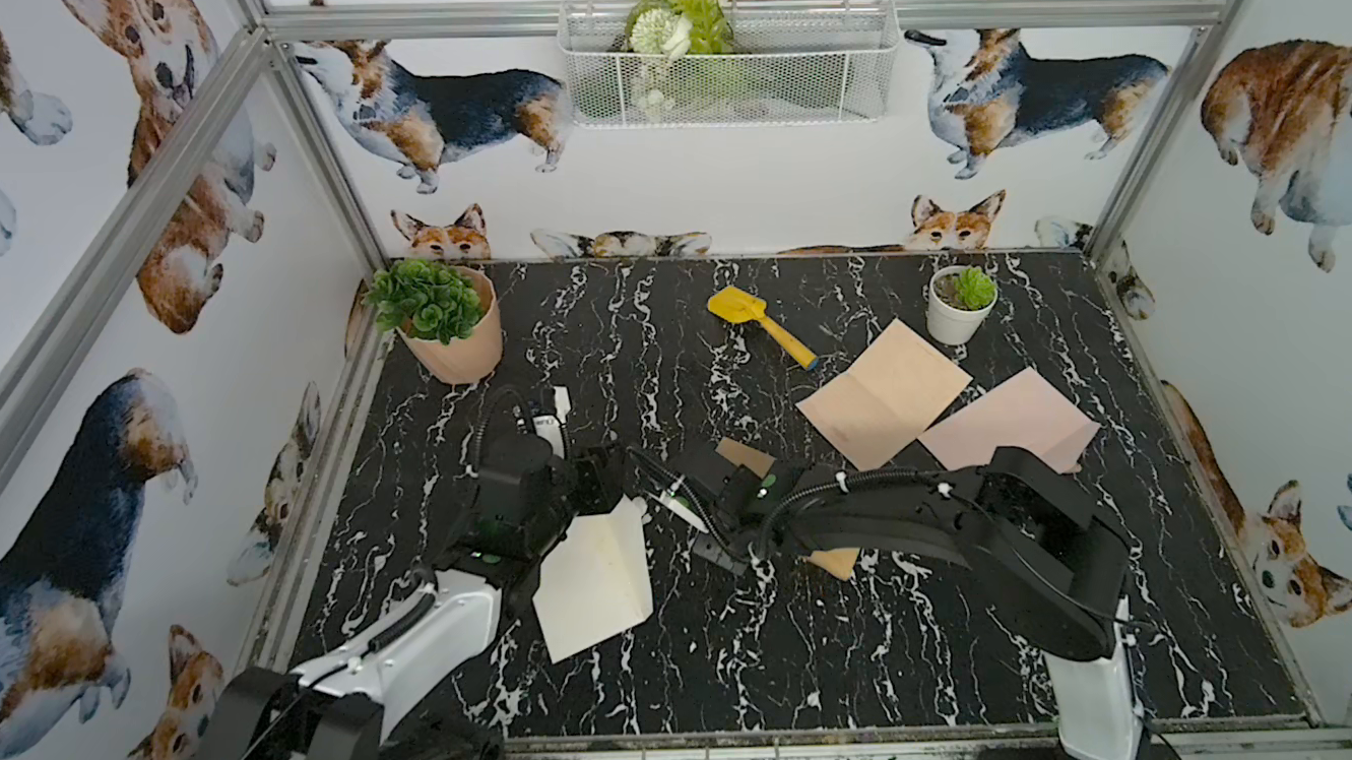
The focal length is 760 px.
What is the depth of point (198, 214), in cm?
82.8
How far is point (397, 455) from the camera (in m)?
1.014
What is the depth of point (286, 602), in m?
0.910
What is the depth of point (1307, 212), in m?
0.862
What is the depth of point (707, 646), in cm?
85.4
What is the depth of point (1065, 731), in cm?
64.2
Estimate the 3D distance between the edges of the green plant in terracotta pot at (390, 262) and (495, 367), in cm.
18.9
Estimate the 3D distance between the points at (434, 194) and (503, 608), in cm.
73.6
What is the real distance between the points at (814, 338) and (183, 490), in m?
0.799
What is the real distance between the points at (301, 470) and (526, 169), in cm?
52.7
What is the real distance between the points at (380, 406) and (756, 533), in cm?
64.6
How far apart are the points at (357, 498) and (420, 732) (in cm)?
40.4
